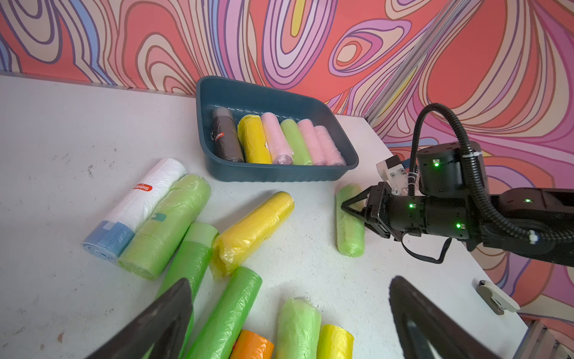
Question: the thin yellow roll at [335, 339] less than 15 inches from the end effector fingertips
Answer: Yes.

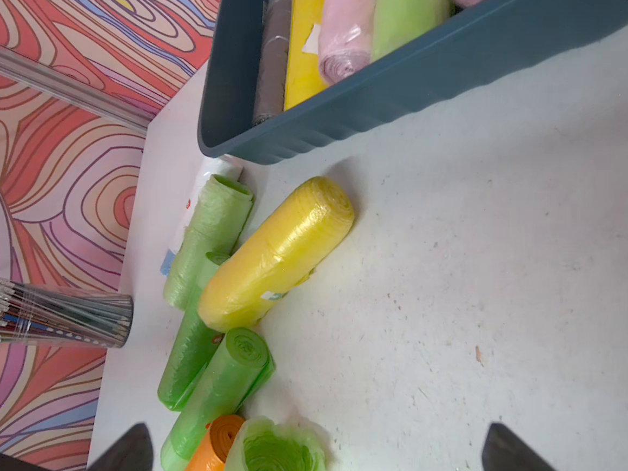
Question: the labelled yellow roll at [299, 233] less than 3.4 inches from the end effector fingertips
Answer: No.

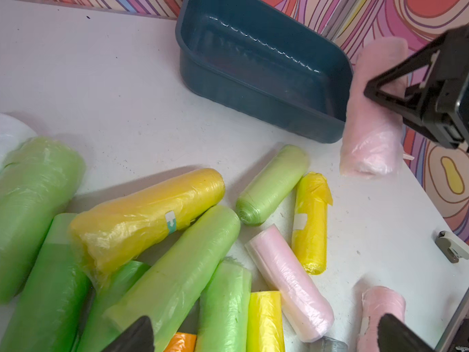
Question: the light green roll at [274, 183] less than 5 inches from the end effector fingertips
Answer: No.

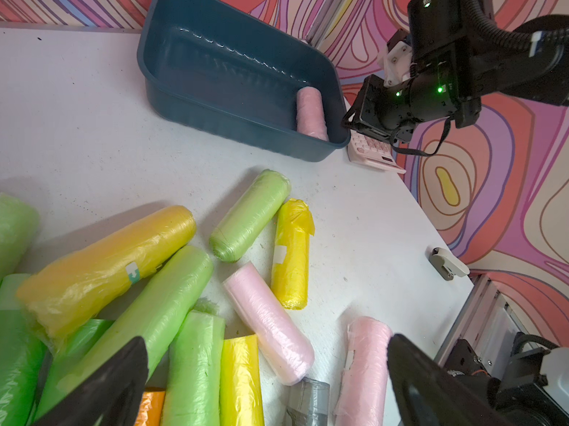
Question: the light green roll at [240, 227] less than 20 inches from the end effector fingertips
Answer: Yes.

